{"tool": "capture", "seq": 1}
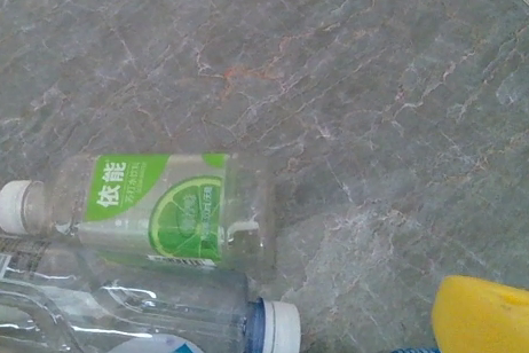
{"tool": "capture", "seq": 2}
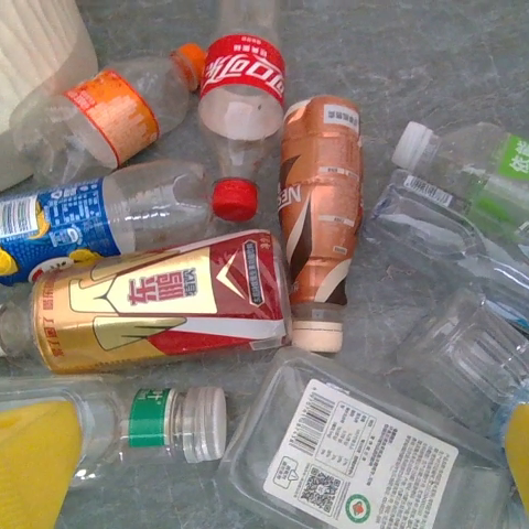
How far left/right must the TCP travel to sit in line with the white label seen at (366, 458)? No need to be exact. Right 37 millimeters.
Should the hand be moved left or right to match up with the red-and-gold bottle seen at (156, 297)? Left.
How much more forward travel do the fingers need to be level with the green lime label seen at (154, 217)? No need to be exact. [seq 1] 115 millimeters.
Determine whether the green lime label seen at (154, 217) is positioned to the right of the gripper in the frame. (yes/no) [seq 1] No.
